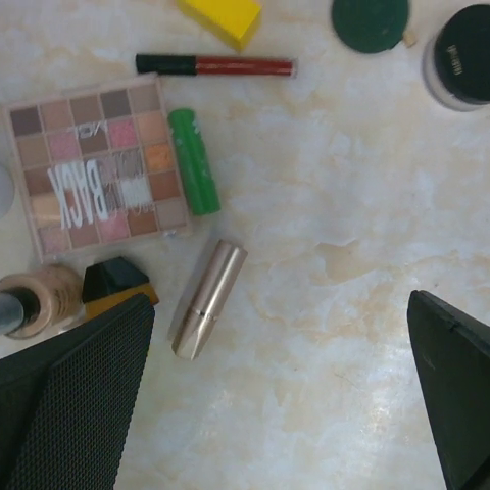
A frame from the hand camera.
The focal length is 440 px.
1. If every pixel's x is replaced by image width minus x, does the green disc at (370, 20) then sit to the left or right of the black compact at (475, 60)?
Right
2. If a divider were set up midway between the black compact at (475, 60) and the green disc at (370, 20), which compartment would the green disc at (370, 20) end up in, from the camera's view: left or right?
Left
